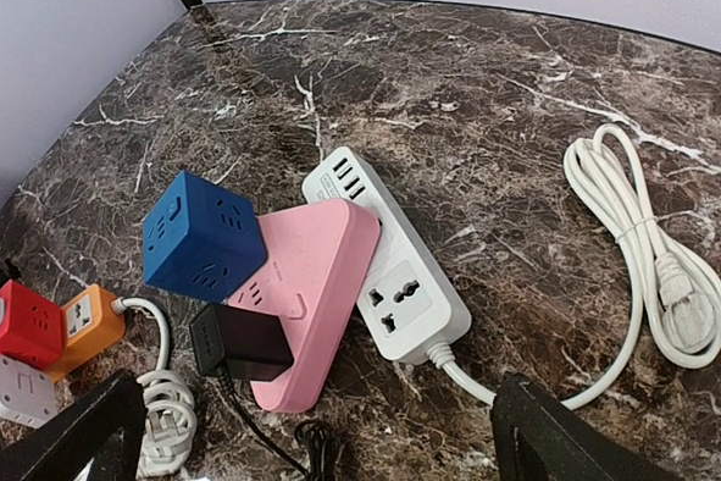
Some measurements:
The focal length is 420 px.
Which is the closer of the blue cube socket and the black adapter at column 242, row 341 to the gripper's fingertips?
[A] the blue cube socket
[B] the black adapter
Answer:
[B] the black adapter
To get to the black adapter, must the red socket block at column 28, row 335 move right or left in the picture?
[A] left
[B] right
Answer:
[B] right
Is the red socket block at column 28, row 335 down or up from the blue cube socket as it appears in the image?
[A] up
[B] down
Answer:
[B] down
